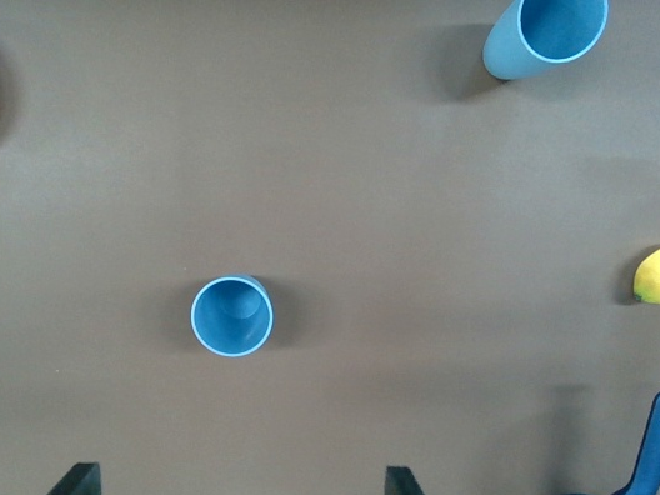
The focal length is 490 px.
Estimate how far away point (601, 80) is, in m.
0.525
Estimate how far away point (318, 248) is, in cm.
55.9
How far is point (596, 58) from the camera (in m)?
0.520
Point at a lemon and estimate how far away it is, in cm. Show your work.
Location: (655, 275)
Edges: (654, 251), (654, 303)
Size in the image = 303 − 251 = 52 px
Real size ≈ 5.7 cm
Distance = focal length × real size / size in the image = 490 × 5.7 / 52 = 53.7 cm
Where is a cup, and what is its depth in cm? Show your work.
Location: (539, 36)
Edges: (486, 40), (596, 40)
Size in the image = 596 − 486 = 110 px
Real size ≈ 10.2 cm
Distance = focal length × real size / size in the image = 490 × 10.2 / 110 = 45.4 cm
